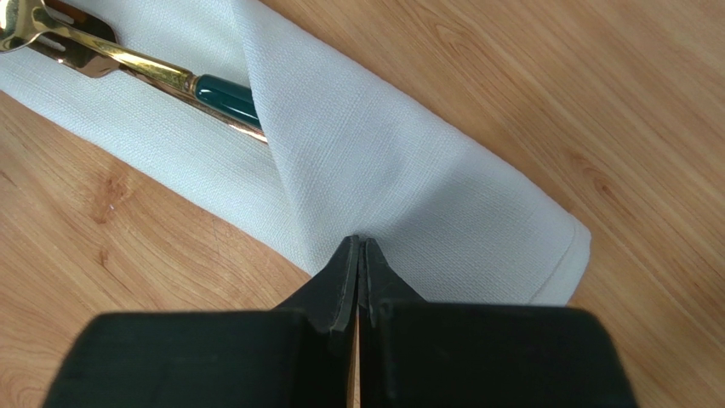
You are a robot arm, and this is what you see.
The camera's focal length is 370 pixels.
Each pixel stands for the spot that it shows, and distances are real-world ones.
How far off is pixel (197, 115) from pixel (618, 191)? No need to be exact. Say it as you would aloud.
Answer: eighteen centimetres
Find the depth of pixel (141, 45). No need to be exact. Say it as you would aloud.
Answer: sixteen centimetres
distance from camera to pixel (197, 115)? No need to be exact. Say it as you would aloud.
Answer: sixteen centimetres
Pixel (222, 361) and pixel (279, 32): which of them is farther from the lens?
Answer: pixel (279, 32)
